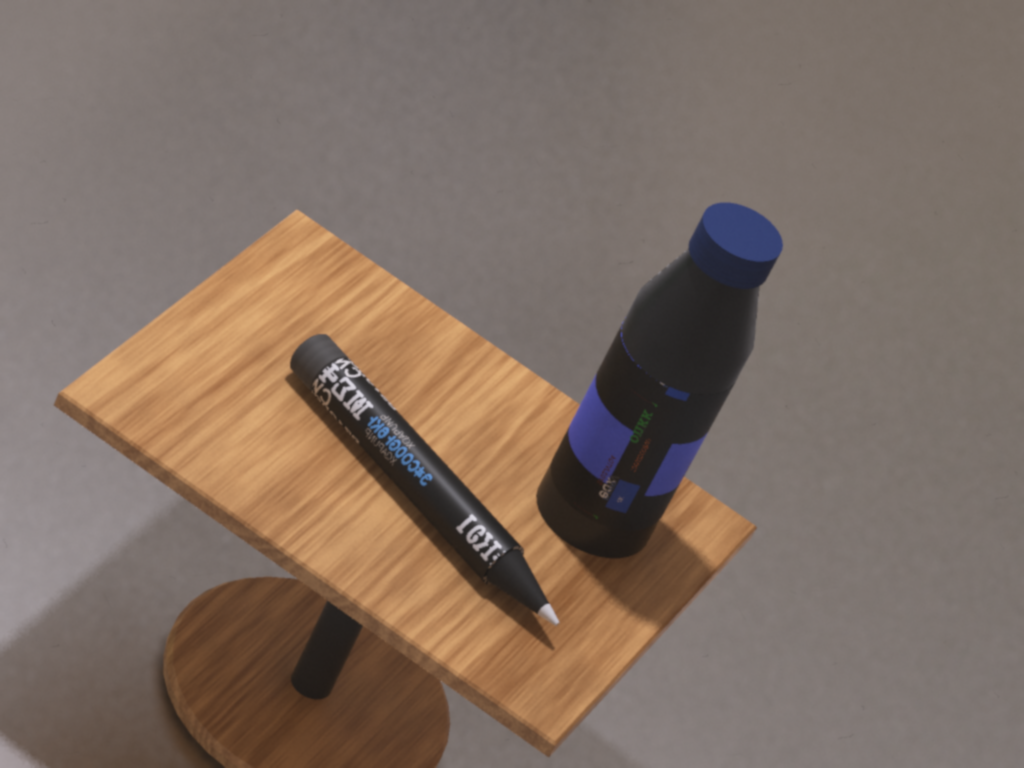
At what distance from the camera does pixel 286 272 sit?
148.0cm

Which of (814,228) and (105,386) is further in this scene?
(814,228)

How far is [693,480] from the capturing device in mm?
1690

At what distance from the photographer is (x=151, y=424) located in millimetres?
1390

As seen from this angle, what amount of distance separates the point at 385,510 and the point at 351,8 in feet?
1.661

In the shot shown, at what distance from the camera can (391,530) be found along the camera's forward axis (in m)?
1.395

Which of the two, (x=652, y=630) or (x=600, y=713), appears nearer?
(x=652, y=630)

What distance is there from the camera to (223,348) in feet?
4.705

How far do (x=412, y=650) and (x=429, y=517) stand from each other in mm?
59

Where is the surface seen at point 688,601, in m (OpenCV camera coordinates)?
(0.064, 0.079, 1.427)

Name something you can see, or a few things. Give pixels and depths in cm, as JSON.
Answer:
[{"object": "marker", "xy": [418, 471], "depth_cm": 139.9}]

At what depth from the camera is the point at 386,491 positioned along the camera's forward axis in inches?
55.48

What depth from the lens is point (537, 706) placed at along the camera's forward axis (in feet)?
4.448

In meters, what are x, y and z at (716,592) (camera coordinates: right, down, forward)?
(0.085, 0.087, 1.641)

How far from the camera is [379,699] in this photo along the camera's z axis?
4.953 ft

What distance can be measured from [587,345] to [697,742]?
0.760ft

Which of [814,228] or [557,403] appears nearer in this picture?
[557,403]

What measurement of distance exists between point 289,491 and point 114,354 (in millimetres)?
83
